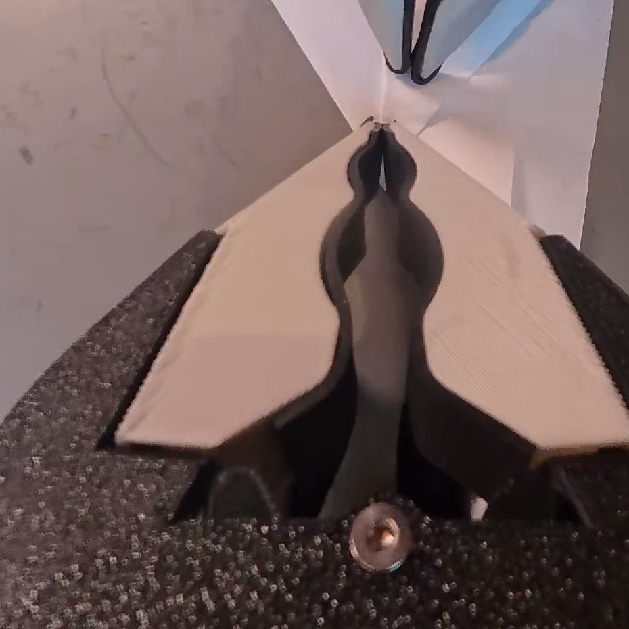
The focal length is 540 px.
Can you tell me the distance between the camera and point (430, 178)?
10.7 centimetres

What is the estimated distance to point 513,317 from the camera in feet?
0.262

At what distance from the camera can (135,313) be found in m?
0.088

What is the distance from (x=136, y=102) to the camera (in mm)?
152

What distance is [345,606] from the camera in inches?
2.15

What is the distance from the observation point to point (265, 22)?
145 mm

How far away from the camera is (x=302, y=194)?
106 millimetres

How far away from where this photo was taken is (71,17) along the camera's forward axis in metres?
0.151

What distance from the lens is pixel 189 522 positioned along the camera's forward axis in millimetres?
65
